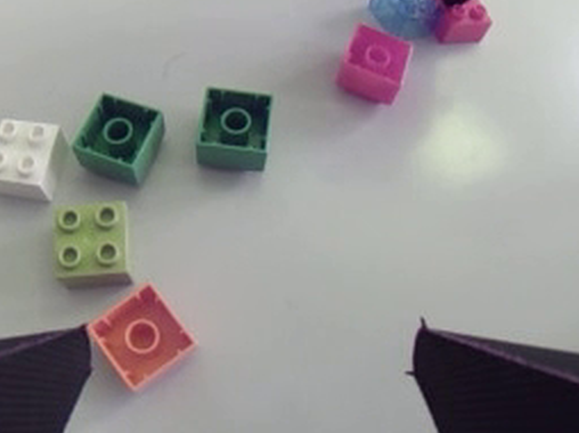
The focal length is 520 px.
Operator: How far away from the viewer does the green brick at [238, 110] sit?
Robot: I'd say 232 mm.
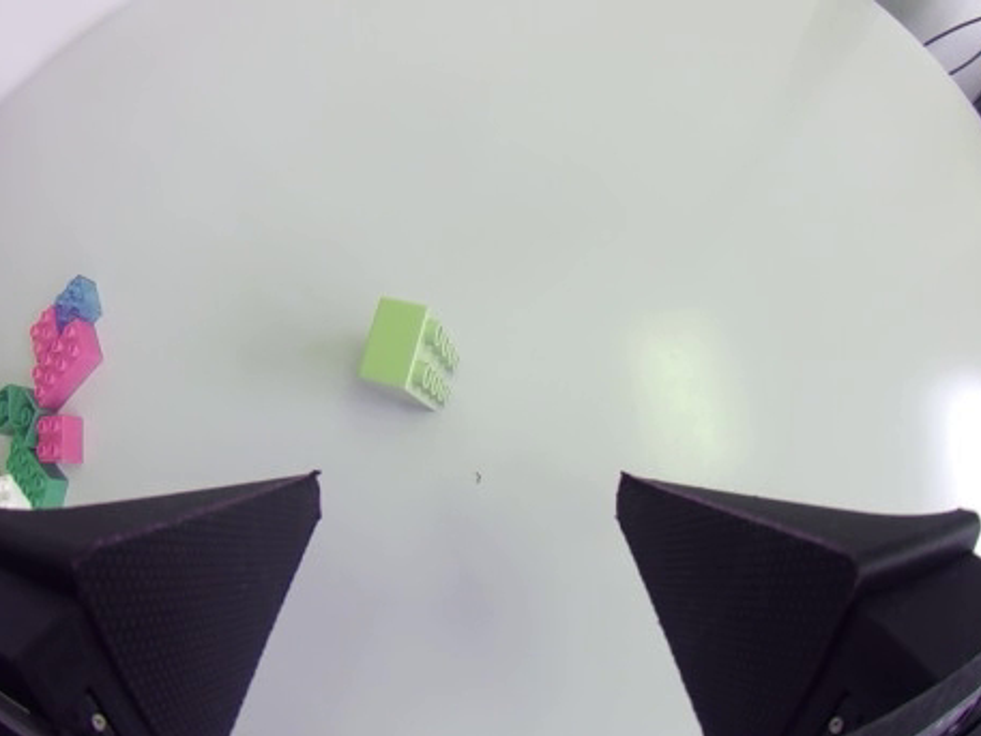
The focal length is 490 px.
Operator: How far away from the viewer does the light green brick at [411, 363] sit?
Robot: I'd say 168 mm.
